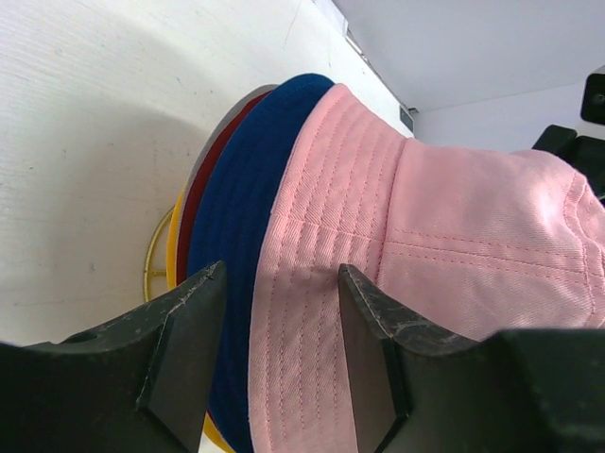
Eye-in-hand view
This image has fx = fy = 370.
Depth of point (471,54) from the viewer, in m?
0.706 m

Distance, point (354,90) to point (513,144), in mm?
471 mm

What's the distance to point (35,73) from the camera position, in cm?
21.5 cm

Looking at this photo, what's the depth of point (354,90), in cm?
61.0 cm

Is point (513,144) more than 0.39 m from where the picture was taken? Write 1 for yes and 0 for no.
1

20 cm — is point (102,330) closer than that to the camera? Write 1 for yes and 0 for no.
1

